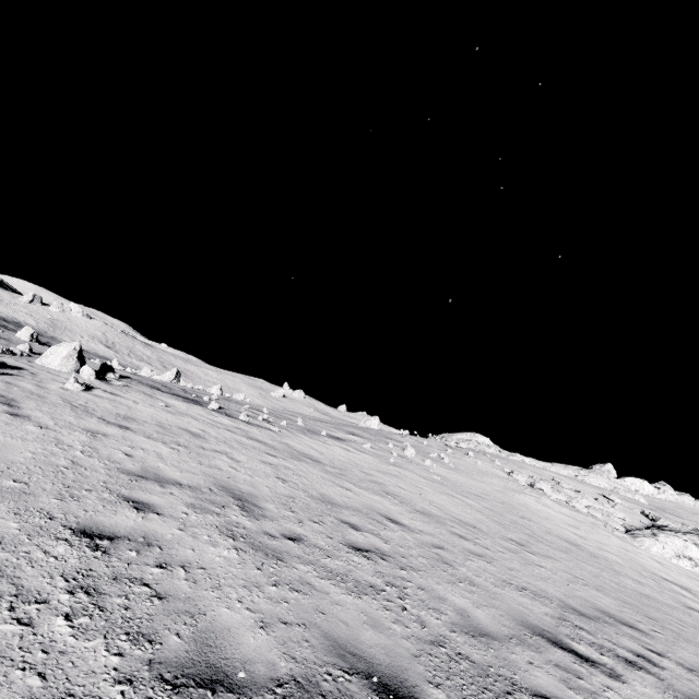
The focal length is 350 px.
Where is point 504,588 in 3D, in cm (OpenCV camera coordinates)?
(317, 490, 718)

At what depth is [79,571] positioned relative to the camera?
3.30m

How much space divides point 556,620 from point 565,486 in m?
23.2

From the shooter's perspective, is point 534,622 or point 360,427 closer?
point 534,622

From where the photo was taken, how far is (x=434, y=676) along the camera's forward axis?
3713 mm

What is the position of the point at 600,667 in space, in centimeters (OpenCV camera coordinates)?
(388, 493, 541)

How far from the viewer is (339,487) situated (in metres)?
9.95

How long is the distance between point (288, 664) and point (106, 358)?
59.9 metres

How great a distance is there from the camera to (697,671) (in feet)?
22.7

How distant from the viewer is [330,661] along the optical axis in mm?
3336

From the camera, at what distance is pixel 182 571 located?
3859 millimetres

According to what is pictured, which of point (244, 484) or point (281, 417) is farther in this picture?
point (281, 417)

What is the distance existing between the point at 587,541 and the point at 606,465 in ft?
123

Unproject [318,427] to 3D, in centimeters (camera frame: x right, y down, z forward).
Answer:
(-183, 459, 2056)

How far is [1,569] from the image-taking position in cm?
301

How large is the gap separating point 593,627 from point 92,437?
10673 mm

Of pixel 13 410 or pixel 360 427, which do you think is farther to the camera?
pixel 360 427

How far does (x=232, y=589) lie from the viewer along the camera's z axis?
152 inches

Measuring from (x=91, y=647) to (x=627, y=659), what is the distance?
826cm

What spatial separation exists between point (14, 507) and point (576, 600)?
35.9ft

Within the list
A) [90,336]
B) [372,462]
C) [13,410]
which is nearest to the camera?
[13,410]

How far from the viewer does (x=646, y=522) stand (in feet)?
78.1

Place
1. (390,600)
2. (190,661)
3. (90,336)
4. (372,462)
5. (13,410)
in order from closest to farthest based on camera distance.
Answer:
(190,661) → (390,600) → (13,410) → (372,462) → (90,336)
